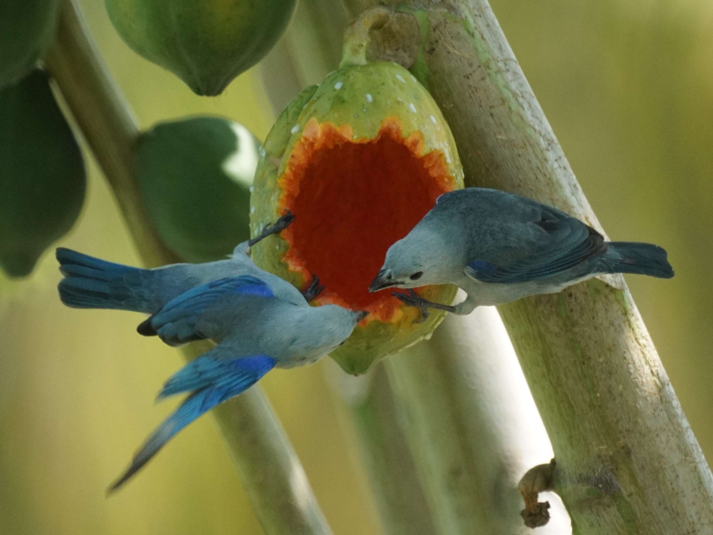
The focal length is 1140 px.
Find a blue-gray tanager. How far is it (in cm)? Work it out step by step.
Pixel: (215, 316)
Edges: (63, 301), (339, 344)
Size in the image = sqrt((339 - 63)^2 + (344 - 301)^2) = 279 px
Physical size: about 14.5 cm
Distance = focal length * physical size / size in the image = 1140 * 14.5 / 279 = 59.2 cm
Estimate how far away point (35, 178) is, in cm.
82.1
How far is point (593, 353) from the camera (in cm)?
72.3
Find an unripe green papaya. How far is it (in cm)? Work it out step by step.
Pixel: (355, 197)
Edges: (351, 372), (359, 66)
Size in the image = sqrt((359 - 351)^2 + (372 - 66)^2) = 306 px
Physical size: about 18.7 cm
Distance = focal length * physical size / size in the image = 1140 * 18.7 / 306 = 69.7 cm
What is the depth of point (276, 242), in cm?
69.3
